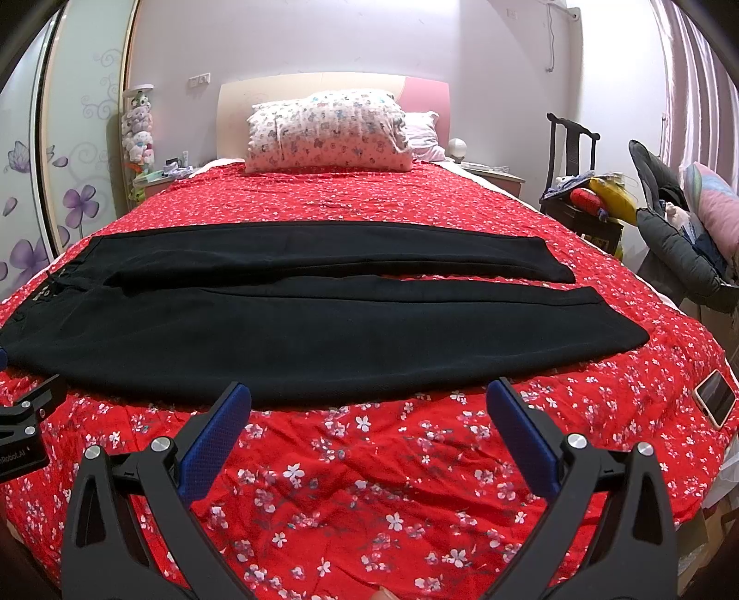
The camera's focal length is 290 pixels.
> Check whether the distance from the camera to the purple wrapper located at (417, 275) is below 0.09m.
I can't tell, because I don't see any purple wrapper.
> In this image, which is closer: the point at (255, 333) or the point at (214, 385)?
the point at (214, 385)
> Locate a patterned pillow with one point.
(328, 134)
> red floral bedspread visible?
yep
